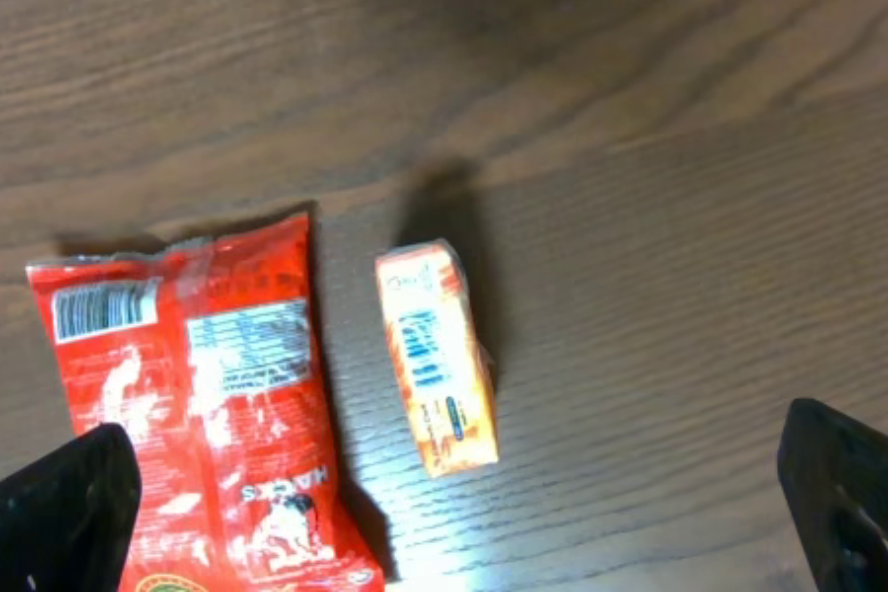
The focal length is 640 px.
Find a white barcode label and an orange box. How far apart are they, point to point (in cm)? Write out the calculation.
White barcode label: at (107, 306), depth ~ 23.5 cm
Orange box: at (433, 344), depth ~ 20.8 cm
Gap in the image plane ~ 12.1 cm
Depth gap = 23.5 - 20.8 = 2.7 cm
Straight-line distance = sqrt(gap in the image plane**2 + depth gap**2) = sqrt(12.1**2 + 2.7**2) = 12.4 cm
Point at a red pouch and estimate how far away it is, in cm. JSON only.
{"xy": [178, 326], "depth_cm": 23.2}
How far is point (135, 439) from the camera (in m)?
0.237
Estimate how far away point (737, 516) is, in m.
0.257
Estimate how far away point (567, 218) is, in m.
0.259
